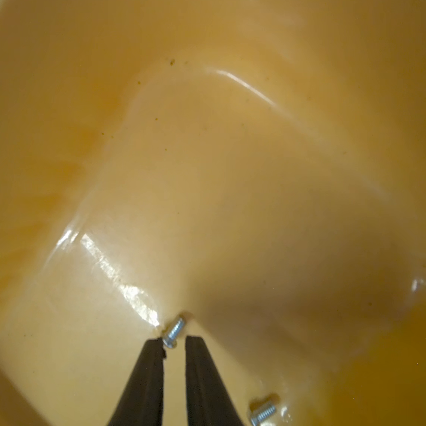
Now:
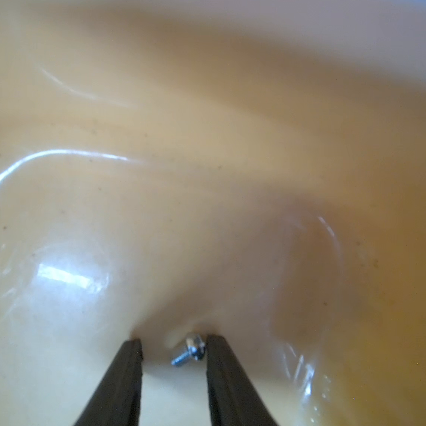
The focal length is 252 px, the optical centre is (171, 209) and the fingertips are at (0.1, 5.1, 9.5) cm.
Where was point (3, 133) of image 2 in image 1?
[202, 48]
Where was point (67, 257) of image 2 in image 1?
[187, 165]
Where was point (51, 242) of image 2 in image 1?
[183, 147]
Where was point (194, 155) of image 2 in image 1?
[330, 133]
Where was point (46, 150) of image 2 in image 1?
[222, 70]
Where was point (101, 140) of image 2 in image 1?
[268, 86]
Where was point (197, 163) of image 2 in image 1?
[328, 141]
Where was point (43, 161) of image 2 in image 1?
[213, 80]
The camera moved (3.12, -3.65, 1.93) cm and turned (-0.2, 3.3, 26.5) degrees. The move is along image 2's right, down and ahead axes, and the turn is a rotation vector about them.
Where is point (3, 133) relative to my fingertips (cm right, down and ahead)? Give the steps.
Same point in image 1: (202, 48)
Lens distortion: small
Corrected for the turn = (202, 48) rotated by (0.2, -3.3, -26.5) degrees = (112, 53)
Shift in x = 112 - 3 = 109 px
Pixels from centre = 112 - 171 = -59 px
Depth = (focal length * move right - pixels from centre * move ahead) / shift = (252 * 3.12 - (-59) * 1.93) / 109 = (786.24 - (-113.87)) / 109 = 900.11 / 109 = 8.3 cm
Right of the camera: about -5.5 cm
Down from the camera: about -2.3 cm
Offset = (right, down, depth) - fingertips = (-5.5, -2.3, 8.3) - (0.1, 5.1, 9.5) = (-5.6, -7.4, -1.2) cm
If I closed now, would that point be between the fingertips? no
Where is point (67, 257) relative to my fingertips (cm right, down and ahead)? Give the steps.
Same point in image 1: (187, 165)
Lens distortion: small
Corrected for the turn = (187, 165) rotated by (0.2, -3.3, -26.5) degrees = (151, 165)
Shift in y = 165 - 257 = -92 px
Pixels from centre = 165 - 209 = -44 px
Depth = (focal length * move down - pixels from centre * move ahead) / shift = (252 * (-3.65) - (-44) * 1.93) / (-92) = (-919.8 - (-84.92)) / (-92) = -834.88 / (-92) = 9.1 cm
Right of the camera = (x - centre x) * depth / focal length = (67 - 171) * 9.1 / 252 = -3.8 cm
Down from the camera = (y - centre y) * depth / focal length = (257 - 209) * 9.1 / 252 = 1.7 cm
Offset = (right, down, depth) - fingertips = (-3.8, 1.7, 9.1) - (0.1, 5.1, 9.5) = (-3.9, -3.4, -0.4) cm
If I closed now, would that point be between the fingertips? no
